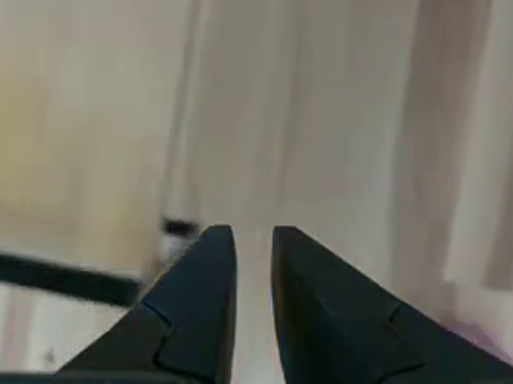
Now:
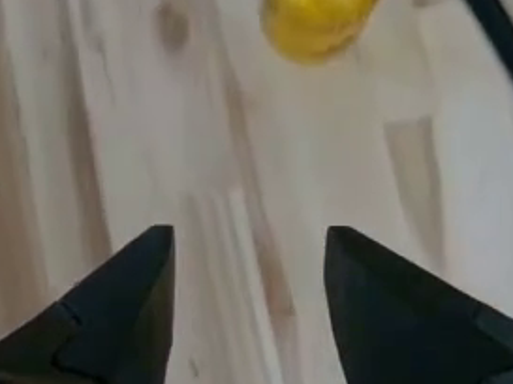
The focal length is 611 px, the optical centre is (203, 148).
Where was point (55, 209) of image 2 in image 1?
[497, 97]
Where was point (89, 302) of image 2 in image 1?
on the gripper
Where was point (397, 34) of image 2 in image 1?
out of view
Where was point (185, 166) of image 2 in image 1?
out of view
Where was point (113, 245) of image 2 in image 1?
out of view
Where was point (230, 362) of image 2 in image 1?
out of view
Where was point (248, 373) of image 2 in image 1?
out of view
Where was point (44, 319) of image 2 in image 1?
on the gripper
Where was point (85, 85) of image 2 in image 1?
out of view
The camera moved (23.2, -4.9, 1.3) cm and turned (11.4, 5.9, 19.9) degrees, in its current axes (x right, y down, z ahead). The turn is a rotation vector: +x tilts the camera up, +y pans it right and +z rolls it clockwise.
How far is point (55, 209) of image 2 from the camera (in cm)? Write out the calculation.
Match in image 1: (497, 97)
Lens distortion: small
Corrected for the turn = (497, 97) rotated by (-11.4, -5.9, -19.9) degrees = (409, 134)
Disparity in x = 409 - 55 = 354 px
Pixels from centre = 409 - 203 = 206 px
Depth = (focal length · move right - pixels from centre · move ahead) / disparity = (611 · 23.2 - 206 · 1.3) / 354 = (14175.2 - 267.8) / 354 = 13907.4 / 354 = 39.3 cm
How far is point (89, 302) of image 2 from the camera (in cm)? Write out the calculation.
Match in image 1: it moves with the camera, so can't triangulate
Depth by eye ≈ 7.5 cm
